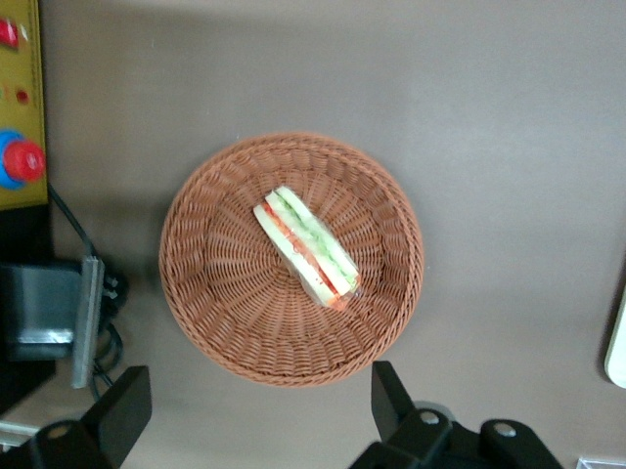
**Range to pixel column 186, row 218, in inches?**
16.6 in

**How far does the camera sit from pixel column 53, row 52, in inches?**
17.0 in

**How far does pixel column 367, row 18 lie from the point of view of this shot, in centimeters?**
42.1 cm

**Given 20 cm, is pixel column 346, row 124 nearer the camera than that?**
no

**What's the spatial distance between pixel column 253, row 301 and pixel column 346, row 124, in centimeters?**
24.2 cm

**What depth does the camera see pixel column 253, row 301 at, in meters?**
0.474 m

